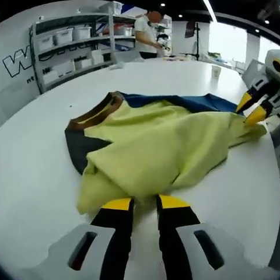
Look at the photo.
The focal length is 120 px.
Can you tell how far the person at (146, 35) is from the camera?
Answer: 1.224m.
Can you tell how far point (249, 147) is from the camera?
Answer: 0.174m.
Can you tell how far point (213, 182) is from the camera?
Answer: 0.138m.
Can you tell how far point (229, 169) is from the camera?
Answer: 0.148m.
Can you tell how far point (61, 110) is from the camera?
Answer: 0.353m.
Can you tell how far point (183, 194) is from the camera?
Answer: 0.134m.
